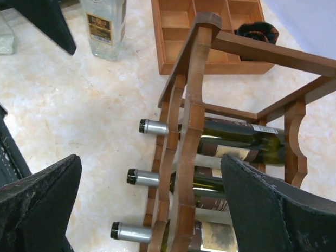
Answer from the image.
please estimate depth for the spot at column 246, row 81 568 millimeters
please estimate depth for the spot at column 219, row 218 437 millimeters
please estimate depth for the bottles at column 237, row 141 430 millimeters
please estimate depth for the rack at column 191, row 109 228 millimeters
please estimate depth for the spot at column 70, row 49 220 millimeters
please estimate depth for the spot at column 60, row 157 437 millimeters
